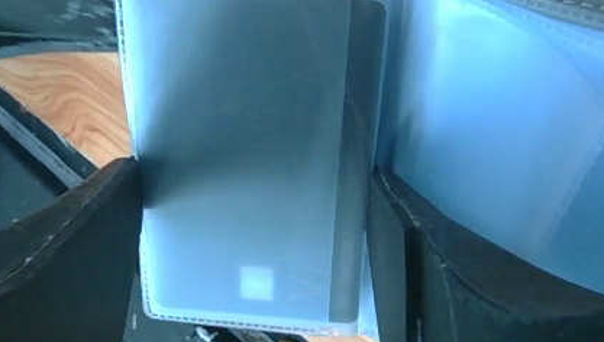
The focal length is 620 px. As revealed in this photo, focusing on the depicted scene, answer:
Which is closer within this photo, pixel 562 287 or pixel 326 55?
pixel 562 287

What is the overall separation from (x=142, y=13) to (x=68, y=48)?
2.8 centimetres

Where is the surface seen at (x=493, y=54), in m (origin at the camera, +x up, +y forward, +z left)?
(0.022, 0.115, -0.035)

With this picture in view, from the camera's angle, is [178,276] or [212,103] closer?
[212,103]

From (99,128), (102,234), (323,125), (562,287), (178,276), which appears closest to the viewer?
(562,287)

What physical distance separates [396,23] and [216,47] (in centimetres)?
3.8

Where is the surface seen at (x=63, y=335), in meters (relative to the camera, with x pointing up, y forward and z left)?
(-0.024, 0.094, 0.036)

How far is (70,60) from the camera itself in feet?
0.904

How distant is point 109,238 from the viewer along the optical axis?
0.381 feet

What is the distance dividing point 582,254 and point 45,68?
0.252m

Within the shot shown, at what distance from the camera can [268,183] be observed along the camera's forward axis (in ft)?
0.471

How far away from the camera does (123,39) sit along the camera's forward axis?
13.2 cm

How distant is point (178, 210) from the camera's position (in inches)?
5.92

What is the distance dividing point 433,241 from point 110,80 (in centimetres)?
19.8

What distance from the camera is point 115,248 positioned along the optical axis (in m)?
0.121

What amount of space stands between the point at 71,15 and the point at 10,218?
10.05 inches

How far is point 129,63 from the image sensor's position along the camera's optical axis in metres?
0.133

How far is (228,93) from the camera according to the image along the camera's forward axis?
0.133 metres

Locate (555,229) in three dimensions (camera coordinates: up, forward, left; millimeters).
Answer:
(-11, 126, -50)

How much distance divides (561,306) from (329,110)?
0.241ft

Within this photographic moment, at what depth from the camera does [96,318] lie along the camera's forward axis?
0.110 m

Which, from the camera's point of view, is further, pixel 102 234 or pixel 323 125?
pixel 323 125

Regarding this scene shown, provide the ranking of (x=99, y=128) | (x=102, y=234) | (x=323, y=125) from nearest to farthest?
(x=102, y=234)
(x=323, y=125)
(x=99, y=128)
